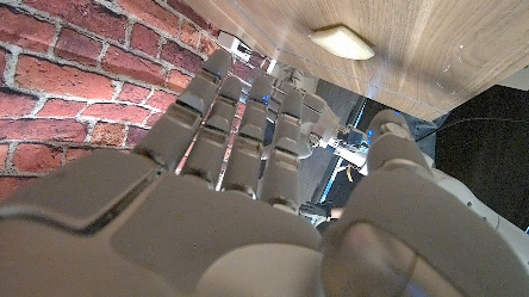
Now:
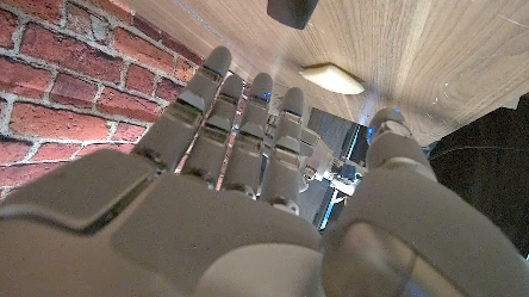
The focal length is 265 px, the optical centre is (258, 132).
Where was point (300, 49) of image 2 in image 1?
[311, 8]
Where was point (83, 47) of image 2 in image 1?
[87, 1]
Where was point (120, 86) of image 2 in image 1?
[125, 45]
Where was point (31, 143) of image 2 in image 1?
[37, 98]
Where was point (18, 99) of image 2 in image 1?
[23, 52]
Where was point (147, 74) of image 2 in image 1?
[151, 35]
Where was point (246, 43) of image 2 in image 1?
[254, 2]
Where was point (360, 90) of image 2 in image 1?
[370, 54]
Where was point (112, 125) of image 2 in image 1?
[117, 85]
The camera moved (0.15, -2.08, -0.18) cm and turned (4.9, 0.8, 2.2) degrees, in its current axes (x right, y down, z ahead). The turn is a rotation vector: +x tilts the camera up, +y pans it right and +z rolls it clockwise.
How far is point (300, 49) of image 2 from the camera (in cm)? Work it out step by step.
Same point in image 1: (311, 8)
Lens distortion: small, but non-square pixels can throw off triangulation
Estimated depth ≈ 42.3 cm
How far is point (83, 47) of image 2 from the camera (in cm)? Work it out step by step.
Same point in image 1: (87, 1)
Lens distortion: small, but non-square pixels can throw off triangulation
Estimated depth ≈ 57.4 cm
